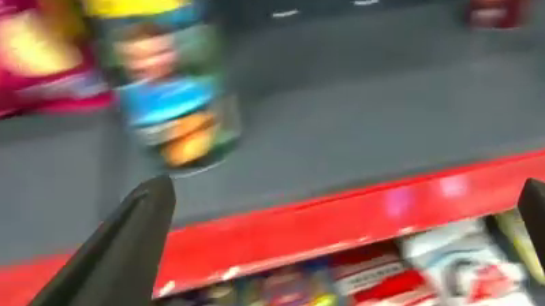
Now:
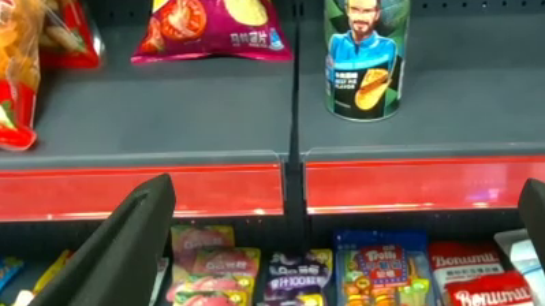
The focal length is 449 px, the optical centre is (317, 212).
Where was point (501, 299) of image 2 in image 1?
[407, 300]
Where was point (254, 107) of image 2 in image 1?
[63, 174]
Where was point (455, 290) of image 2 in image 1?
[360, 299]
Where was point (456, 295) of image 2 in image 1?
[361, 305]
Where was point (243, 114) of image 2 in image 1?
[48, 186]
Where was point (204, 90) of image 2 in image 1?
[0, 160]
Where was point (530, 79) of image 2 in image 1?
[377, 90]
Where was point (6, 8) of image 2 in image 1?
out of view
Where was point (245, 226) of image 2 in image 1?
hidden
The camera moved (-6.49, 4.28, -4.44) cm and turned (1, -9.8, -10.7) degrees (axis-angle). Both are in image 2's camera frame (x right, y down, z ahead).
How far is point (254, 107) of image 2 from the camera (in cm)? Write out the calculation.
Match in image 1: (63, 174)
Lens distortion: small
Without the rotation = (63, 174) rotated by (-1, 9.8, 10.7) degrees = (166, 148)
Disparity in x = 166 - 254 = -88 px
Pixels from centre = 166 - 317 = -151 px
Depth = (focal length × move right - pixels from centre × move ahead) / disparity = (449 × (-6.49) - (-151) × (-4.44)) / (-88) = (-2914.01 - 670.44) / (-88) = -3584.45 / (-88) = 40.7 cm
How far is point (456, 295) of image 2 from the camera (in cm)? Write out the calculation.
Match in image 1: (361, 305)
Lens distortion: small
Without the rotation = (361, 305) rotated by (-1, 9.8, 10.7) degrees = (421, 330)
Disparity in x = 421 - 456 = -35 px
Pixels from centre = 421 - 317 = 104 px
Depth = (focal length × move right - pixels from centre × move ahead) / disparity = (449 × (-6.49) - 104 × (-4.44)) / (-35) = (-2914.01 - (-461.76)) / (-35) = -2452.25 / (-35) = 70.1 cm
